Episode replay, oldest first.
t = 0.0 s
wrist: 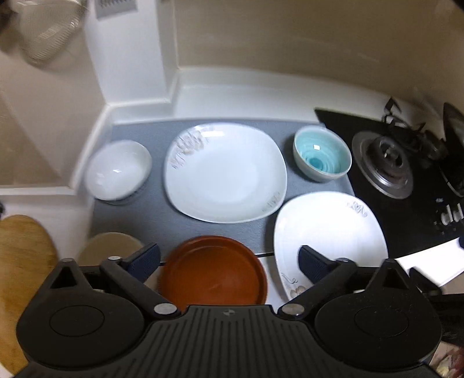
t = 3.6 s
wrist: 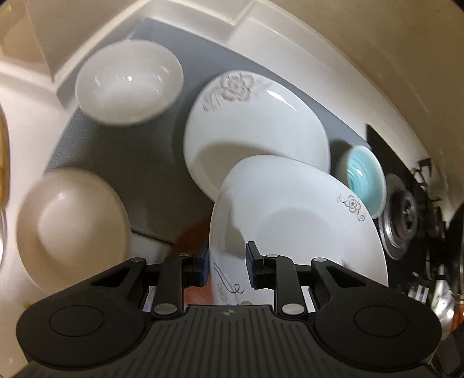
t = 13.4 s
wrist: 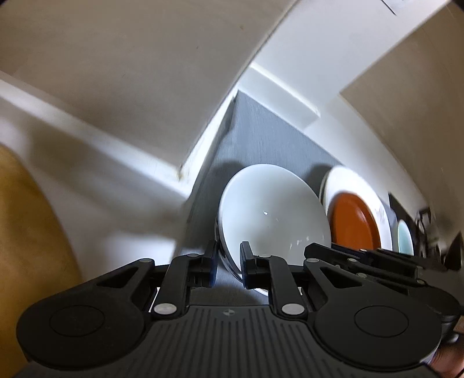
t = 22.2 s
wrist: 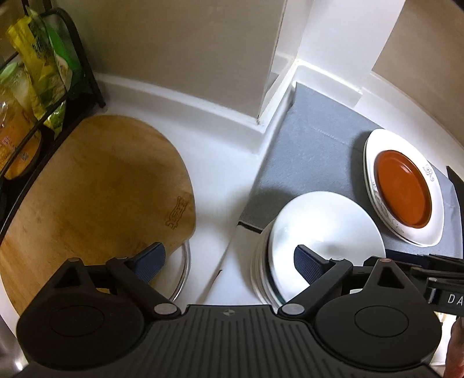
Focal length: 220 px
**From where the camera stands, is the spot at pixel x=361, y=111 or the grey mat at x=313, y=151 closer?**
grey mat at x=313, y=151

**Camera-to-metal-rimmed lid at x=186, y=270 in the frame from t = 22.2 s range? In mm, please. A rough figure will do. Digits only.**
226

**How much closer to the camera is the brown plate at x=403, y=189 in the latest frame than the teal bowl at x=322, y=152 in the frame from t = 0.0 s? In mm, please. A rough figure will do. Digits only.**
126

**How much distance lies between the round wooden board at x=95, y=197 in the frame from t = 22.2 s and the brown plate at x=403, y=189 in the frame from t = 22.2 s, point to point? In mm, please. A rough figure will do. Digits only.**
475

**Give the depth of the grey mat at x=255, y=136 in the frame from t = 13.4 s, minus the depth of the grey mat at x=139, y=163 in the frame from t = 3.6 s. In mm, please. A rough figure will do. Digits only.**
52

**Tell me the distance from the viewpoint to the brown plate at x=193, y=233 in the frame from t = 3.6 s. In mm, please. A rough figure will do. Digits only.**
226

